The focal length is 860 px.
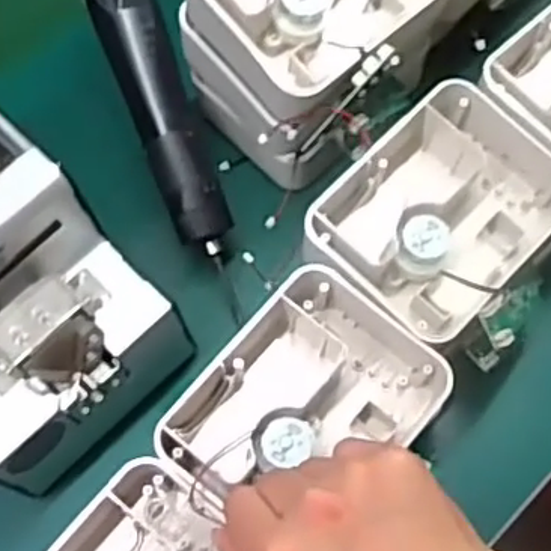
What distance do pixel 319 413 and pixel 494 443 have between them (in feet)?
0.373

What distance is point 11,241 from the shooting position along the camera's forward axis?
405mm

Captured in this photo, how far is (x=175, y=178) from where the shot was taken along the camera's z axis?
50.2cm

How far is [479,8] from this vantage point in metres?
0.548

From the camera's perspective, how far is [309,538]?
32.6 centimetres

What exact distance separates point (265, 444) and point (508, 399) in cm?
16.5

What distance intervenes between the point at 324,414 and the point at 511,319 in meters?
0.111

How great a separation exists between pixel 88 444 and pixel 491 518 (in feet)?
0.752

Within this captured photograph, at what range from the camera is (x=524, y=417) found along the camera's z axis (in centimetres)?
48.3

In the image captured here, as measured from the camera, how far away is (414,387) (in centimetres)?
45.1

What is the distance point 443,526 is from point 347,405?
0.121 meters

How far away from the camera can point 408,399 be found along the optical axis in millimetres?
449

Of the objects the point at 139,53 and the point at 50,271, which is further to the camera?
the point at 139,53

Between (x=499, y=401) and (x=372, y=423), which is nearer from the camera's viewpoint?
(x=372, y=423)

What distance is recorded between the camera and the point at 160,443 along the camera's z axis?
0.407m

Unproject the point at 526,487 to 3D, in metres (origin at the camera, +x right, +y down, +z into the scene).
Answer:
(0.140, 0.119, 0.467)

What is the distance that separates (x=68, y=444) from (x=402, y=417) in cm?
17.9

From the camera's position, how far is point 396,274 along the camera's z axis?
46.6 cm

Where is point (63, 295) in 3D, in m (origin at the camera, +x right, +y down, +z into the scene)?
(-0.104, 0.011, 0.426)

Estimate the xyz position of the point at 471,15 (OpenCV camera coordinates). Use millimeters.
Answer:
(124, -162, 547)
